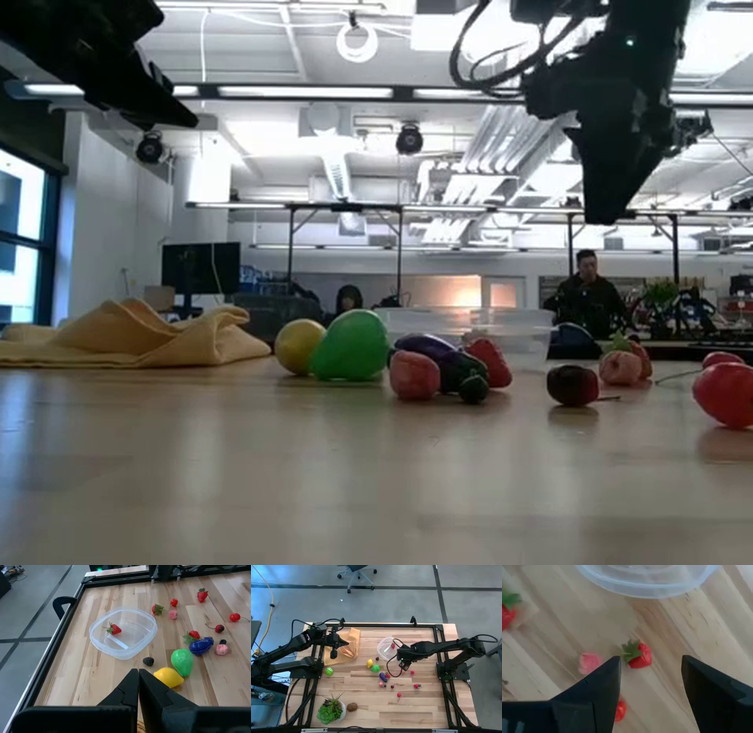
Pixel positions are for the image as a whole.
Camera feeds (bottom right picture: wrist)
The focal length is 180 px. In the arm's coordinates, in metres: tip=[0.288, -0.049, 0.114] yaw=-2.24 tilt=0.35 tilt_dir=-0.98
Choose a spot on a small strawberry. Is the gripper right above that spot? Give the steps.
Small strawberry: pixel (637, 654)
Going straight down, the gripper lands at: (635, 646)
Error right in the image: about 0.003 m
Error up in the image: about -0.008 m
Image right, in the arm's axes = (cos(yaw), sin(yaw)) = (cos(-2.24), sin(-2.24)) = (-0.620, -0.784)
Image up, in the arm's axes = (-sin(yaw), cos(yaw)) = (0.784, -0.620)
Move = error right * image right + error up * image up = 0.003 * (-0.620, -0.784) + (-0.008) * (0.784, -0.620) = (-0.008, 0.003) m
Goal = tip + move = (0.288, -0.049) + (-0.008, 0.003) = (0.280, -0.046) m
Distance to move = sqrt((-0.008)^2 + 0.003^2) = 0.009 m
Lined up (within 0.02 m)? 0.009 < 0.02, so yes
